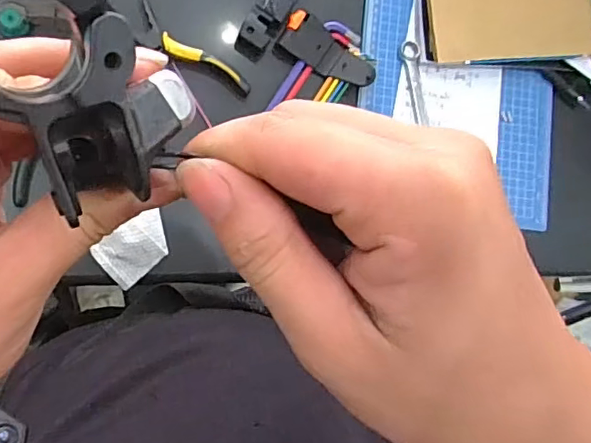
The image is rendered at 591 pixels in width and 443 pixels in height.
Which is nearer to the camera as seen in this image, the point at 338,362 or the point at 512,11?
the point at 338,362

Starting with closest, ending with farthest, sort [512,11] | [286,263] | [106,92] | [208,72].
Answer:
[106,92], [286,263], [208,72], [512,11]

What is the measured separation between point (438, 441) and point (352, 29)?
1.670ft

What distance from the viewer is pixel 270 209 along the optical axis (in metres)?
0.139

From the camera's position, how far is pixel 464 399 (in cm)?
13.7

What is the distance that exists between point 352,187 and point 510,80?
1.845 feet

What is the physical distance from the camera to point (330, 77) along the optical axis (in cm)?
56.3

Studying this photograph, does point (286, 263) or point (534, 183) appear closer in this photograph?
point (286, 263)

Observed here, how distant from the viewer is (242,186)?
139 millimetres

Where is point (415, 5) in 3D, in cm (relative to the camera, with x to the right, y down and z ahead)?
(12.6, -23.3, 59.0)

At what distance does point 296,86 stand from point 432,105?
0.150m

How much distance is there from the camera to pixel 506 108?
2.046ft

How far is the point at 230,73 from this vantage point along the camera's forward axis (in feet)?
1.732

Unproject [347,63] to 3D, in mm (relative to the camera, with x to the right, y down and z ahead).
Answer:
(52, -163, 562)

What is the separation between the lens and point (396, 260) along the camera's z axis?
12.6 cm

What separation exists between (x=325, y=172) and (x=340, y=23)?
0.475m

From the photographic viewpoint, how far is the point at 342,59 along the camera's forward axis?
1.852 ft

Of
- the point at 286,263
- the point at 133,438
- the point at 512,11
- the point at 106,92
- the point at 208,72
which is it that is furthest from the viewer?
the point at 512,11

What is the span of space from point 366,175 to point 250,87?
441mm

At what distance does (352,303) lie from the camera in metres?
0.140

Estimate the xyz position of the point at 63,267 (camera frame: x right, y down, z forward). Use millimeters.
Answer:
(-69, 14, 155)

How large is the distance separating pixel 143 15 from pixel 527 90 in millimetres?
426

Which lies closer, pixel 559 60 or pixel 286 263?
pixel 286 263
